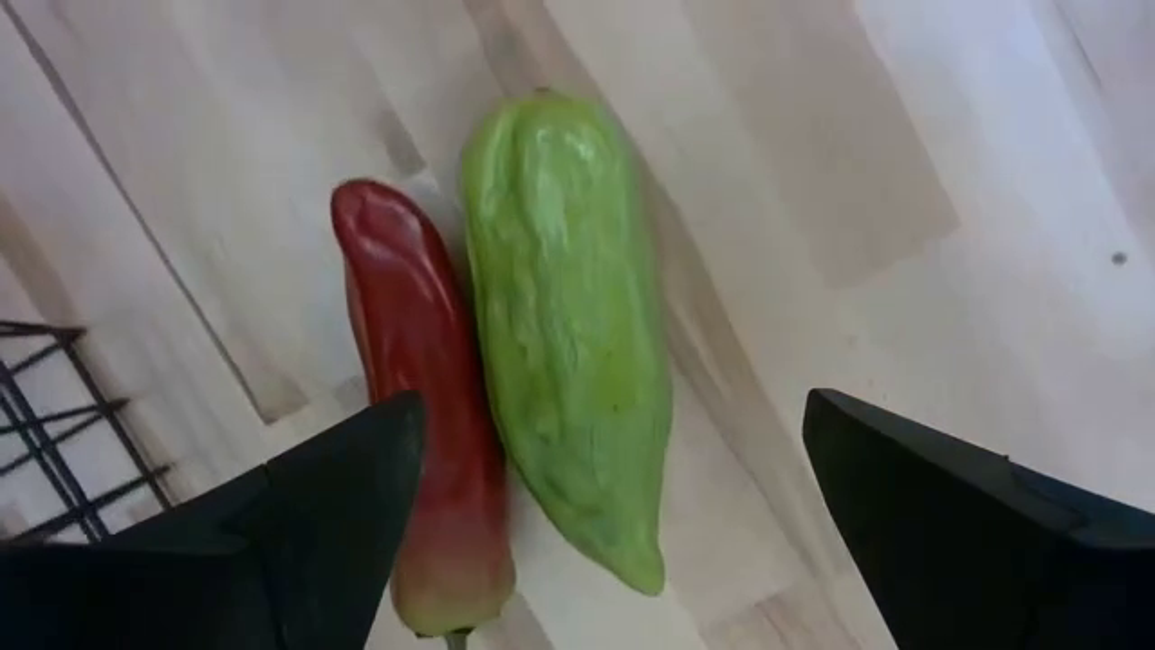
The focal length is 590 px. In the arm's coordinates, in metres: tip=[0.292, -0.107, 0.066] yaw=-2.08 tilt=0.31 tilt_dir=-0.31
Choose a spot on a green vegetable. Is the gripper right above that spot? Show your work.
Green vegetable: pixel (569, 343)
Going straight down, the gripper lands at: (626, 391)
Error right in the picture ≈ -0.014 m
Error up in the picture ≈ 0.012 m
Picture right, in the arm's axes = (cos(yaw), sin(yaw)) = (cos(-2.08), sin(-2.08)) = (-0.487, -0.873)
Picture up, in the arm's axes = (-sin(yaw), cos(yaw)) = (0.873, -0.487)
Move = error right × picture right + error up × picture up = -0.014 × (-0.487, -0.873) + 0.012 × (0.873, -0.487) = (0.017, 0.006) m
New position = tip + move = (0.292, -0.107) + (0.017, 0.006) = (0.309, -0.101) m
Distance to move = √(0.017² + 0.006²) = 0.018 m
Lined up (within 0.02 m)? 0.018 < 0.02, so yes
